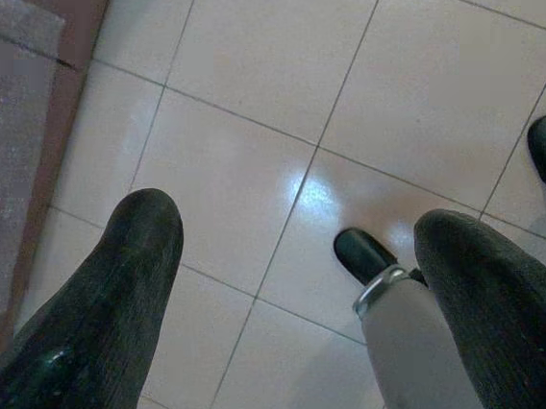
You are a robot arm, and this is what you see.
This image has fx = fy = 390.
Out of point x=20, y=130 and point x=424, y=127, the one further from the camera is point x=424, y=127.
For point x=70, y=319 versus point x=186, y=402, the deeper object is point x=186, y=402.
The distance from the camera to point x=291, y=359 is 699 mm.
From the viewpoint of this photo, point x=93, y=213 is 717 mm away.
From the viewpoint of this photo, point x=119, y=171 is 700 mm away.
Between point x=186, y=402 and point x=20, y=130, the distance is 562 mm.
